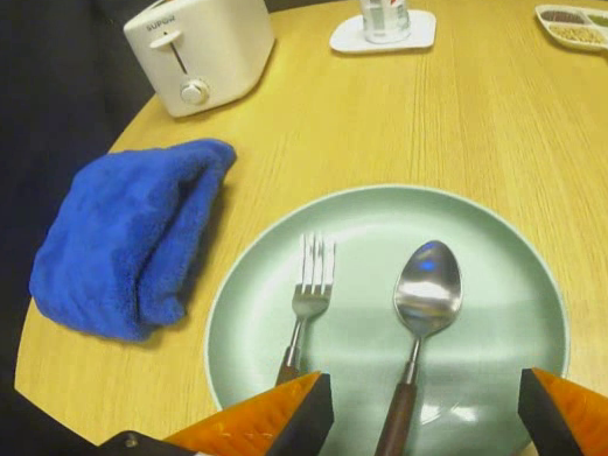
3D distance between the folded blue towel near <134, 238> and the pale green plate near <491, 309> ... 0.22 metres
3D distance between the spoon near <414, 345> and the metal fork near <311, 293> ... 0.07 metres
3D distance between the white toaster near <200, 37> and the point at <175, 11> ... 0.05 metres
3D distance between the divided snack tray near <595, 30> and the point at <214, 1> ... 0.46 metres
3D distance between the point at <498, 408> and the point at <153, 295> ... 0.21 metres
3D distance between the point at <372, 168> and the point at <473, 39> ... 0.28 metres
